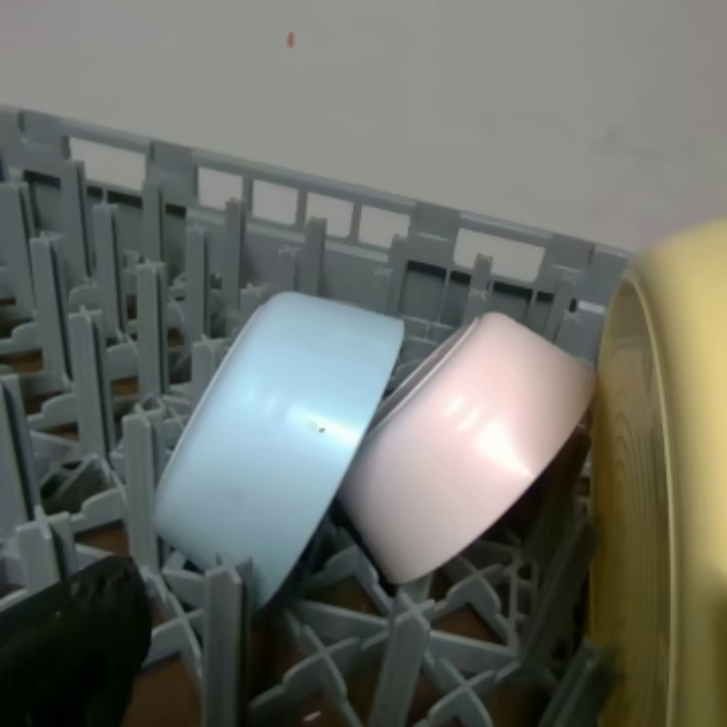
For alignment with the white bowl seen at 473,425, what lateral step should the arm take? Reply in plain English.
To line the gripper up with the white bowl seen at 473,425, it needs to move 0.010 metres right.
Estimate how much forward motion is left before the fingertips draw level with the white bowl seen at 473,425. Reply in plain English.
The along-axis distance from the fingertips to the white bowl seen at 473,425 works out to 0.126 metres.
